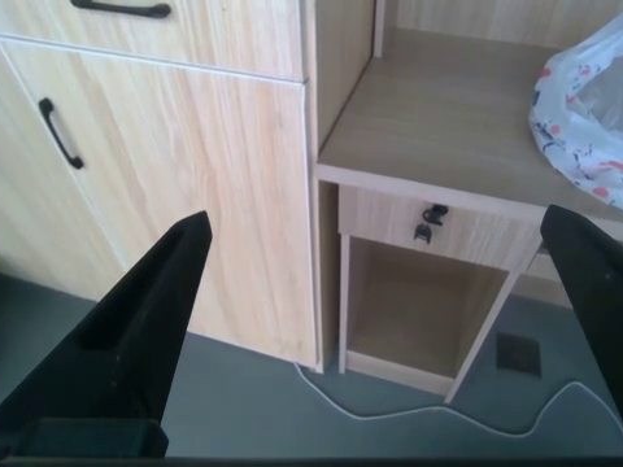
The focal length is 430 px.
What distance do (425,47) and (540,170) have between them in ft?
1.186

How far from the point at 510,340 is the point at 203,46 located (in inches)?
39.51

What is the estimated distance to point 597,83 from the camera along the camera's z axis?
63.1 cm

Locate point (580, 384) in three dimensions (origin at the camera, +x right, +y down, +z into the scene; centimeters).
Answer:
(66.9, 37.6, 100.7)

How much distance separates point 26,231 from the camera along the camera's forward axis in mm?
979

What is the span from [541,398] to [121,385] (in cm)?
115.8

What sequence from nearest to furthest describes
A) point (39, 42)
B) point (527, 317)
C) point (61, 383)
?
1. point (61, 383)
2. point (39, 42)
3. point (527, 317)

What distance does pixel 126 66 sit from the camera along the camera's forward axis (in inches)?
22.36

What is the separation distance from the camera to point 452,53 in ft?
2.524

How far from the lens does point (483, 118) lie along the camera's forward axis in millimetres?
638

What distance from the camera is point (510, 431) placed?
96.0cm

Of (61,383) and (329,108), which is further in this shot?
(329,108)

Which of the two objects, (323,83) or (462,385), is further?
(462,385)

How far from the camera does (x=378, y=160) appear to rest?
1.906 feet

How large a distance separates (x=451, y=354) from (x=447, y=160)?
22.50 inches

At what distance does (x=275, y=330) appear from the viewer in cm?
93.9

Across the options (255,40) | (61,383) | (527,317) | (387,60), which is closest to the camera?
(61,383)

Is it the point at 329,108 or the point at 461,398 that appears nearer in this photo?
the point at 329,108

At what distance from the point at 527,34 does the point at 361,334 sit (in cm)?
71.9

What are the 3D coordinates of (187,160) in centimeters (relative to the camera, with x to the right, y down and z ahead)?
(-18.4, -10.8, 65.1)

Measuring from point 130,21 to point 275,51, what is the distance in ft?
0.600

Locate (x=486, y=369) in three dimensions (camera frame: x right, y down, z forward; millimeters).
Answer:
(446, 347, 1049)

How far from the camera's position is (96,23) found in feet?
1.765
